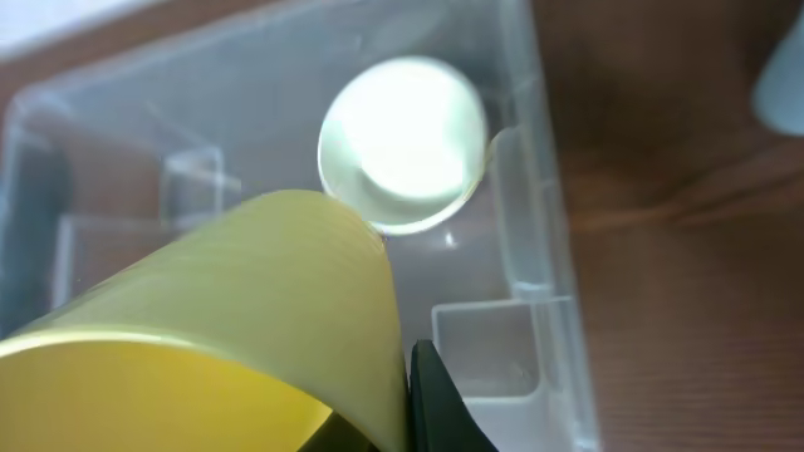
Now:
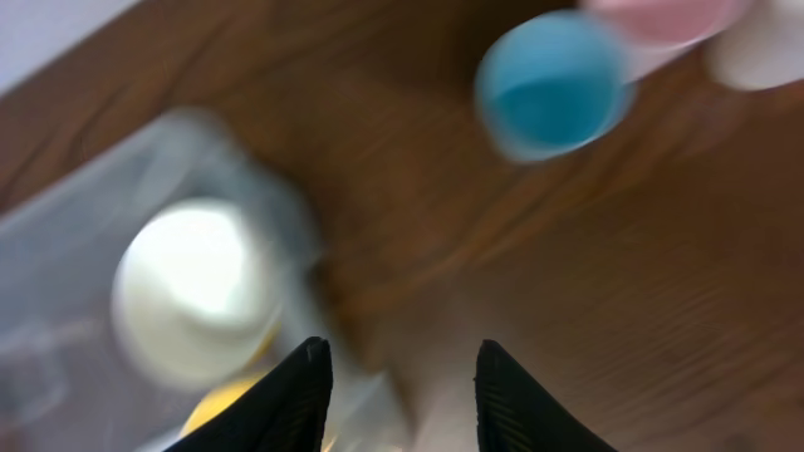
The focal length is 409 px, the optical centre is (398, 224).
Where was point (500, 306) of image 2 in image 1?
[693, 275]
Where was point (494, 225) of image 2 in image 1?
[715, 188]
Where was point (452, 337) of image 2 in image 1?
[624, 289]
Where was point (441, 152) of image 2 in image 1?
[678, 98]
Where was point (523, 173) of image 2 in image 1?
[773, 144]
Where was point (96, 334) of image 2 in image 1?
[264, 174]
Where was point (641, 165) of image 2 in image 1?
out of view
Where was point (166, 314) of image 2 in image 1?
[349, 163]
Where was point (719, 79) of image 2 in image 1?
out of view
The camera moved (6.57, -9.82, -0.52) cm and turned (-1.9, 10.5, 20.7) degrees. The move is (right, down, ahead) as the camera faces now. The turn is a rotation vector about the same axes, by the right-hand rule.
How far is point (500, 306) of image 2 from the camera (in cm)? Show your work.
Match in image 1: (693, 275)
Lens distortion: small
Without the rotation = (693, 275) rotated by (1.9, -10.5, -20.7) degrees = (589, 173)
Disparity in y = 173 − 306 = -133 px
Pixels from centre = 173 − 224 = -51 px
Depth = (focal length × move down − pixels from centre × move ahead) ÷ disparity = (409 × (-9.82) − (-51) × (-0.52)) ÷ (-133) = (-4016.38 − 26.52) ÷ (-133) = -4042.9 ÷ (-133) = 30.4 cm
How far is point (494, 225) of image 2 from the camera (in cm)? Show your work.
Match in image 1: (715, 188)
Lens distortion: small
Without the rotation = (715, 188) rotated by (1.9, -10.5, -20.7) degrees = (581, 93)
Disparity in y = 93 − 225 = -132 px
Pixels from centre = 93 − 224 = -131 px
Depth = (focal length × move down − pixels from centre × move ahead) ÷ disparity = (409 × (-9.82) − (-131) × (-0.52)) ÷ (-132) = (-4016.38 − 68.12) ÷ (-132) = -4084.5 ÷ (-132) = 30.9 cm
